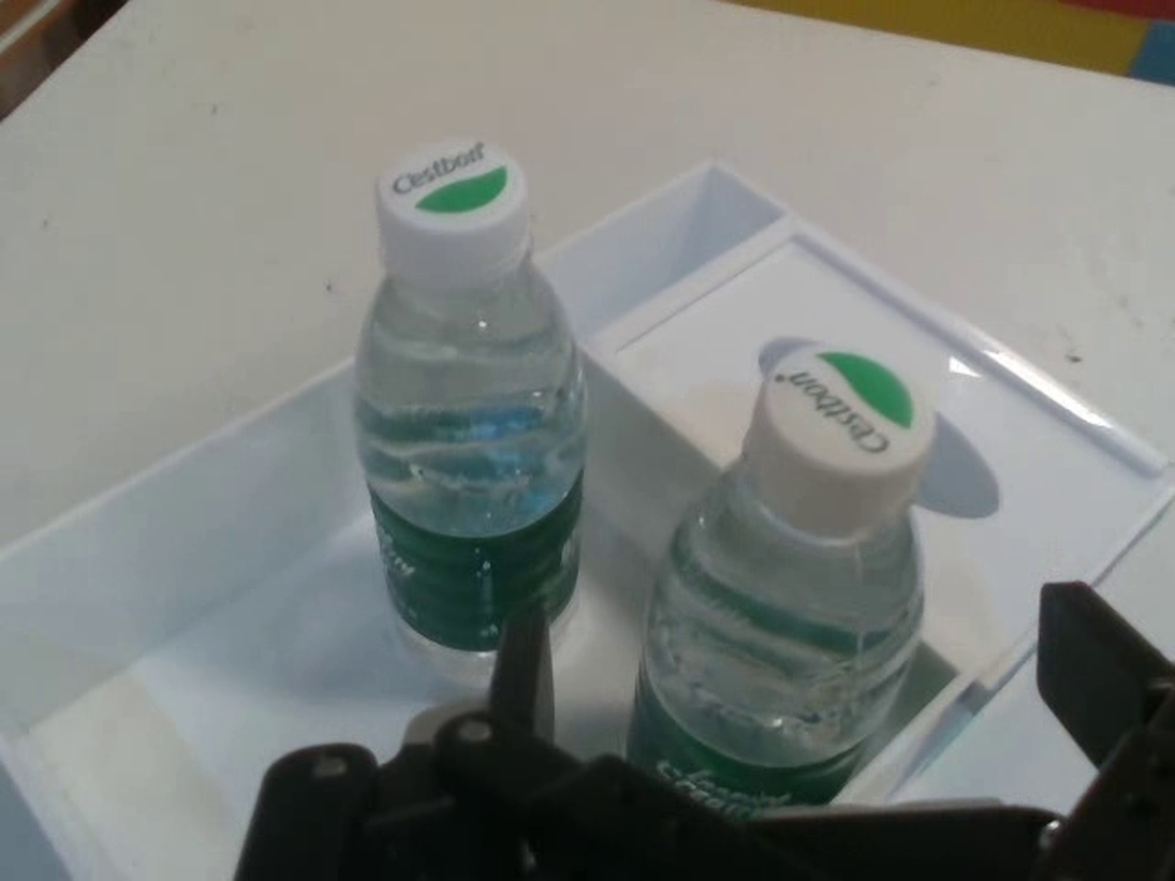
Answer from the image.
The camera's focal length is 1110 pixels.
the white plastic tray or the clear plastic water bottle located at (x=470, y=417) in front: clear plastic water bottle
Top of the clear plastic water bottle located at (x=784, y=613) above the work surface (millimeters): 189
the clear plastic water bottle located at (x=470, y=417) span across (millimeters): 56
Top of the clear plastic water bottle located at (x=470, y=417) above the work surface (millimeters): 188
